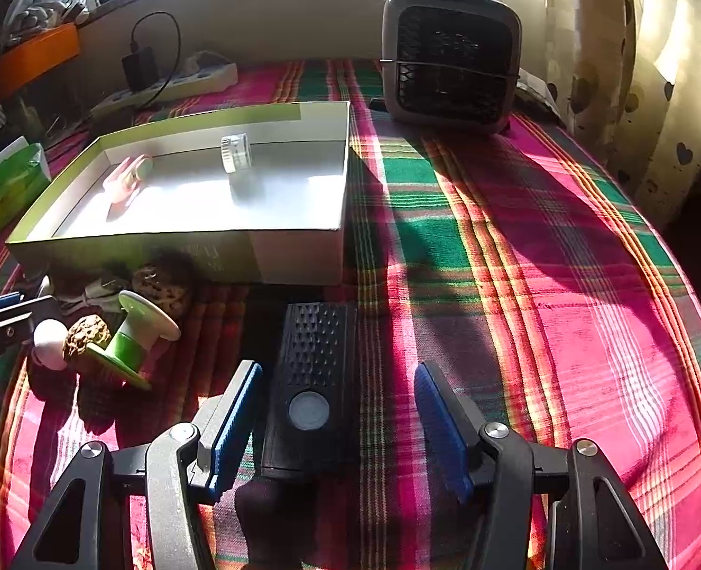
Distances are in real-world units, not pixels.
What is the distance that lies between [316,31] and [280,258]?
1.626ft

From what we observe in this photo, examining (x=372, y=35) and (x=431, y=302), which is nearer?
(x=431, y=302)

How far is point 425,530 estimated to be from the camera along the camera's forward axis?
8.7 centimetres

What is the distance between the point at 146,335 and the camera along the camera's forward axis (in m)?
0.113

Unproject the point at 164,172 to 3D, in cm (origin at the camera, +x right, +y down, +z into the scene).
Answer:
(-14.9, -9.1, 22.1)

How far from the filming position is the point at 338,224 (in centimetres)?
12.6

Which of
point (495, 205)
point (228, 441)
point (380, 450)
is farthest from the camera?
point (495, 205)

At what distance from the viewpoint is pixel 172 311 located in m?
0.128

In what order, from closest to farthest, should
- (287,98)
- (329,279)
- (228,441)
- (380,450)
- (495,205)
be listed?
(228,441) < (380,450) < (329,279) < (495,205) < (287,98)

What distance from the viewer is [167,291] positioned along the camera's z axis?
0.125 meters

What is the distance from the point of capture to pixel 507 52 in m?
0.188

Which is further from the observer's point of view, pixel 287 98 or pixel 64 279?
pixel 287 98

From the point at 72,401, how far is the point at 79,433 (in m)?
0.019

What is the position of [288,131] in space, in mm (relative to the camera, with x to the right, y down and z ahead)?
(-47, -120, 231)

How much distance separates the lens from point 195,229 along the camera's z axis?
0.125 meters

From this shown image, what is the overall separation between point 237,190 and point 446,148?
0.165m

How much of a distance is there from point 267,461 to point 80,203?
26.8cm

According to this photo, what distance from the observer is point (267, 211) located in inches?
7.32

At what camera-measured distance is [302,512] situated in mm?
92

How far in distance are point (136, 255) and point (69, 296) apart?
2.56 inches

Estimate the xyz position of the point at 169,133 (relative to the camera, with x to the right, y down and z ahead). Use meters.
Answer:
(-0.153, -0.130, 0.225)

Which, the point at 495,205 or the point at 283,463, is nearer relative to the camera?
the point at 283,463

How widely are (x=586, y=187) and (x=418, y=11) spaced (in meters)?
0.203
